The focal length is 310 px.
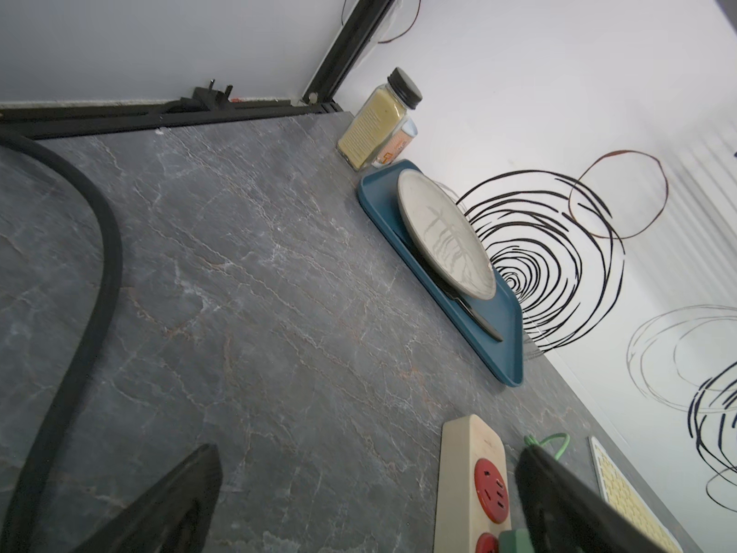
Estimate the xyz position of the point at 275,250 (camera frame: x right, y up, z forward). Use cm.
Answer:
(-7.0, 1.9, 23.4)

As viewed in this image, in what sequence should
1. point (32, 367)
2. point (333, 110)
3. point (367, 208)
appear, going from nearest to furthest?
point (32, 367)
point (367, 208)
point (333, 110)

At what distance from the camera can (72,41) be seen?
207 mm

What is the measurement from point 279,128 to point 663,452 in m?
0.824

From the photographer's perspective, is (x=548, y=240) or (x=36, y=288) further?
(x=548, y=240)

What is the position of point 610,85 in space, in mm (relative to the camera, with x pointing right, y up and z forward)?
(314, 233, 401)

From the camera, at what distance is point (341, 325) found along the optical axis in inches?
9.46

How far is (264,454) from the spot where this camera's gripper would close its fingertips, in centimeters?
9.0

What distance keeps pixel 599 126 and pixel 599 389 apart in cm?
42.7

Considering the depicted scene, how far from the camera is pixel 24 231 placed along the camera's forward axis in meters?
0.139

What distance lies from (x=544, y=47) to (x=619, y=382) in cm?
52.9

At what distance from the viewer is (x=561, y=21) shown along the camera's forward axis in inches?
15.50

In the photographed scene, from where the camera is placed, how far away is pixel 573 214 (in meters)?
0.476

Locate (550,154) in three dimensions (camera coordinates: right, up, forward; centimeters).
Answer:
(26.9, 16.8, 45.5)

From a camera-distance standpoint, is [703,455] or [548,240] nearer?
[548,240]

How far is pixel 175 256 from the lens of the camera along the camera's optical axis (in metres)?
0.179

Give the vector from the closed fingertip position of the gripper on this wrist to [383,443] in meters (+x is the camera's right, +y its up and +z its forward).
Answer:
(0.010, -0.056, 0.116)

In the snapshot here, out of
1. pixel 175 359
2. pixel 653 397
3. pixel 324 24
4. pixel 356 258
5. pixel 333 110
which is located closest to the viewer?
pixel 175 359

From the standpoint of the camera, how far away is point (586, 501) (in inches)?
2.68

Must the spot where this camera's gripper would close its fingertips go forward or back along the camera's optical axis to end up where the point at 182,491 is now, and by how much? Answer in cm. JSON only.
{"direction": "back", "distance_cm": 2.0}

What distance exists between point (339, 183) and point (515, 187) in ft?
0.994

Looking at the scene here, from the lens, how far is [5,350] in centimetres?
11.7

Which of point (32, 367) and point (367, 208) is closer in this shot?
point (32, 367)

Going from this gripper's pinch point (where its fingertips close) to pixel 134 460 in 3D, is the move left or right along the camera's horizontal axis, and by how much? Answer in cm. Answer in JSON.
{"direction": "left", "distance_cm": 9.6}

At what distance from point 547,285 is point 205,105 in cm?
54.8

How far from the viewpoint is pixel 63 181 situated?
0.159 meters

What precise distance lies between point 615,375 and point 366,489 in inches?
22.57
